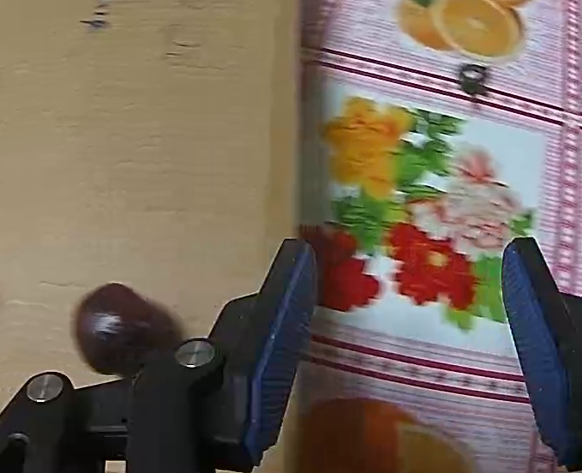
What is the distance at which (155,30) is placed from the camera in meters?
0.225

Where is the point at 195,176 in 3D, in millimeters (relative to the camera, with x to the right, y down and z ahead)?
(-37, -21, 200)

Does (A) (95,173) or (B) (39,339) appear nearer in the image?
(B) (39,339)

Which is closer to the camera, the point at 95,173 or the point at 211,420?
the point at 211,420

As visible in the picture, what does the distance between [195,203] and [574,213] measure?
0.489 ft

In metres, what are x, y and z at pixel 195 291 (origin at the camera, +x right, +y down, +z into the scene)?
(-0.034, 0.020, 0.185)

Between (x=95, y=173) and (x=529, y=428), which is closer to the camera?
(x=529, y=428)

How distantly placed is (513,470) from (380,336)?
68 mm

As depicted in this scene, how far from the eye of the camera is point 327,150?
208mm

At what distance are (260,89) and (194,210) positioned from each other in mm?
59

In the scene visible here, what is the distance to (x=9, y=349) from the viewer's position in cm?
17.8

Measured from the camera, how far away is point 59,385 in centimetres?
8.3

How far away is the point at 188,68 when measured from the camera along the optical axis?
0.713ft

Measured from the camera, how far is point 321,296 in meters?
0.188

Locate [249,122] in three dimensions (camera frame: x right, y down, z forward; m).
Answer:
(-0.017, -0.044, 0.207)

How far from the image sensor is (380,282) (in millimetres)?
189

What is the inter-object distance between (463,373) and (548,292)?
3.58 inches

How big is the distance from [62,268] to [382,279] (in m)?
0.119

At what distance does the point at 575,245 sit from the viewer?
18.7 cm

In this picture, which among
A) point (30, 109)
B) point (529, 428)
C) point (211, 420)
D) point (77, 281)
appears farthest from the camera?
point (30, 109)

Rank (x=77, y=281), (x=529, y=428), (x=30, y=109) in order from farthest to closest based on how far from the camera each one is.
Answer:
(x=30, y=109) → (x=77, y=281) → (x=529, y=428)

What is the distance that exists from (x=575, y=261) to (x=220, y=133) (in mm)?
149

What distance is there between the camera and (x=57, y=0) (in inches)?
9.25
